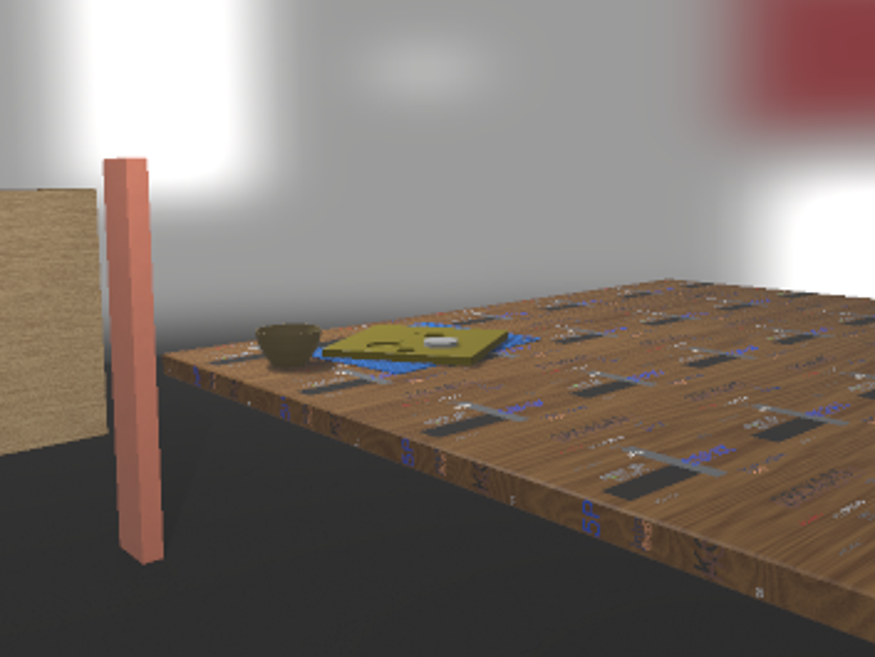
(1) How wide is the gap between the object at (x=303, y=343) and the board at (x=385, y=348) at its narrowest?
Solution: about 1.6 centimetres
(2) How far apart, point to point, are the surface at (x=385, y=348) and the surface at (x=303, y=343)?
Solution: about 12.6 centimetres
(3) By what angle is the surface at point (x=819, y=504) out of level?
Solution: about 0°
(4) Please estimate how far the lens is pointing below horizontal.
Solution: about 10°
